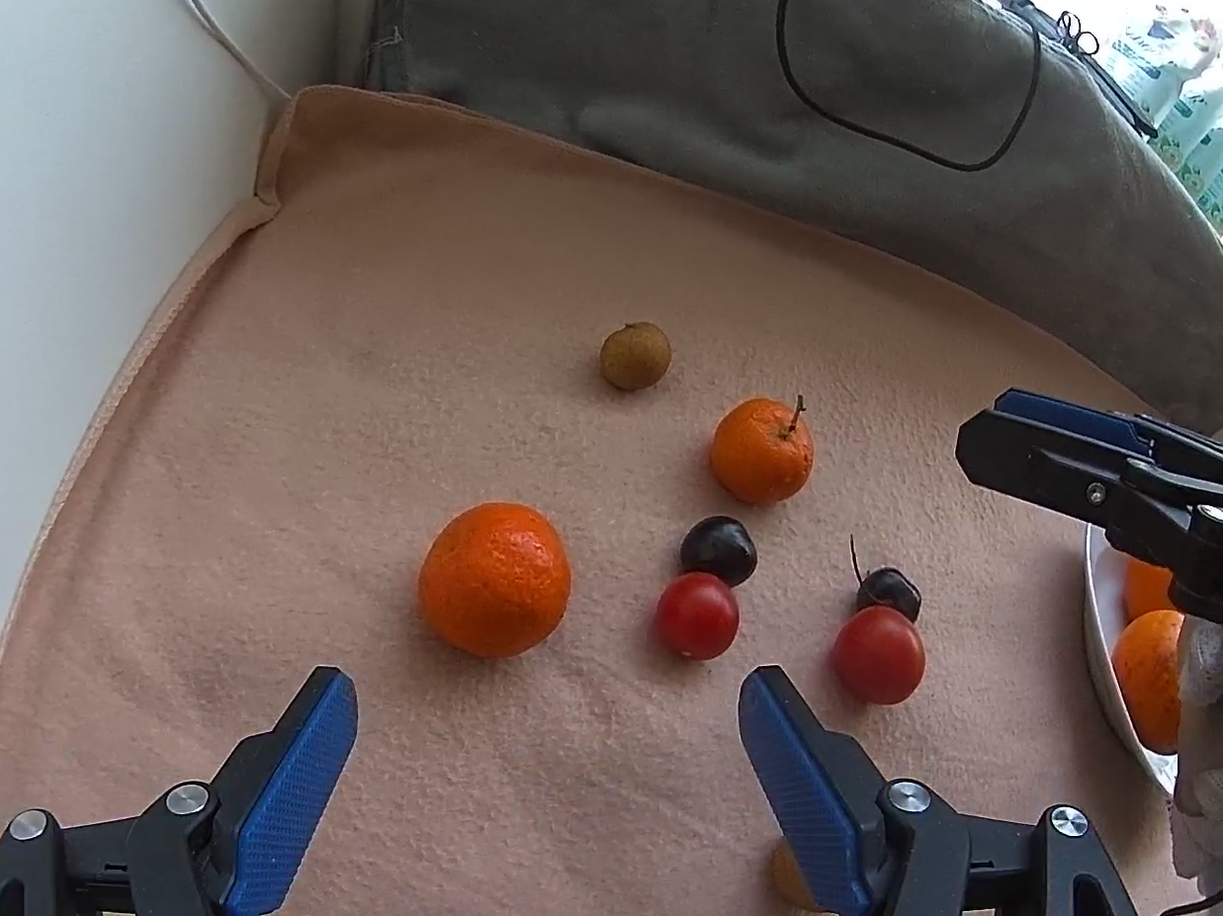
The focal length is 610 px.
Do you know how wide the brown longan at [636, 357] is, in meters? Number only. 0.027
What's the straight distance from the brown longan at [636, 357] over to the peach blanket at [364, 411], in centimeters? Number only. 9.7
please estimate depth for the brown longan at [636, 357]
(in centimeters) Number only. 21.3
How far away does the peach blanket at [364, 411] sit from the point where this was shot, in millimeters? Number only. 196
